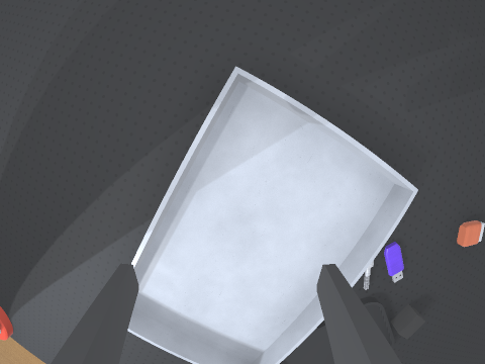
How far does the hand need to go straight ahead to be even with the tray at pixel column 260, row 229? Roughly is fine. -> 11 cm.
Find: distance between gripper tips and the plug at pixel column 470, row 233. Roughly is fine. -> 29 cm.
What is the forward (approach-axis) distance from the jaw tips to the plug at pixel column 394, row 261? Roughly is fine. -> 9 cm.
